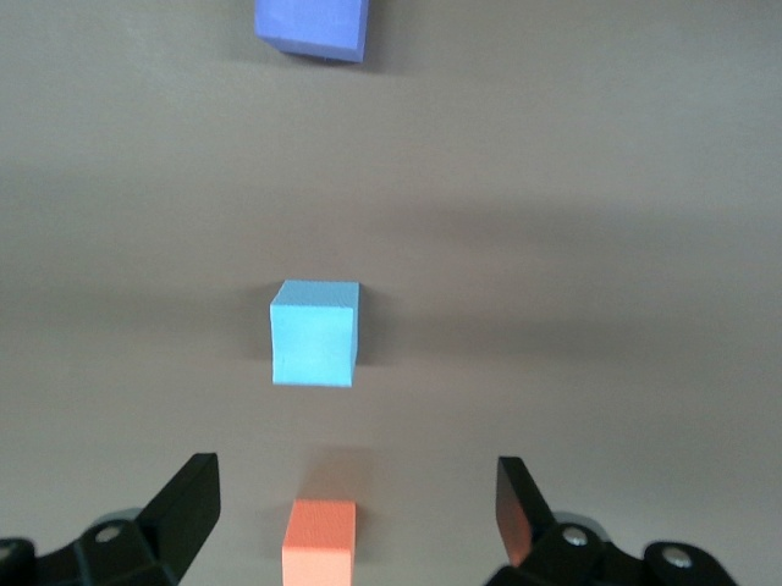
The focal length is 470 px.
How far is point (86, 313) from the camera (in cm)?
39.0
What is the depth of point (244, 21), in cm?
32.1
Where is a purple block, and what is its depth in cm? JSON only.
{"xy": [312, 27], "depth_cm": 27.0}
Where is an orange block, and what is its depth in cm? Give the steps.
Position in the image: (318, 540)
Edge pixels: (284, 542), (354, 542)
Apparent span = 354 − 284 = 70 px
Real span ≈ 6.2 cm
Depth = focal length × real span ÷ apparent span = 470 × 6.2 ÷ 70 = 41.6 cm
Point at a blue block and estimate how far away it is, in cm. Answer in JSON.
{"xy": [314, 333], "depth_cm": 33.6}
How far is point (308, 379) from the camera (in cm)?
34.8
